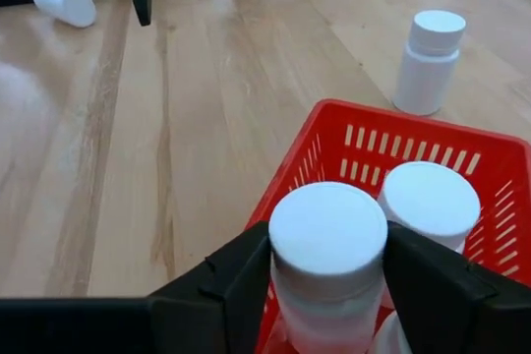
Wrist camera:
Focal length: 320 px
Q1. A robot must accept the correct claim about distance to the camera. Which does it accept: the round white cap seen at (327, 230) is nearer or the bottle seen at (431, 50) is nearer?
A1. the round white cap is nearer

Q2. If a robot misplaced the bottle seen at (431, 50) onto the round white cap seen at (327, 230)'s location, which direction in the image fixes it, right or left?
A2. right

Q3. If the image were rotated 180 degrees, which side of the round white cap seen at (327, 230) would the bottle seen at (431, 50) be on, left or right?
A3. left

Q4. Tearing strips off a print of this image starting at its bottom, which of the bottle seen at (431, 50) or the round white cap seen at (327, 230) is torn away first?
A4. the round white cap

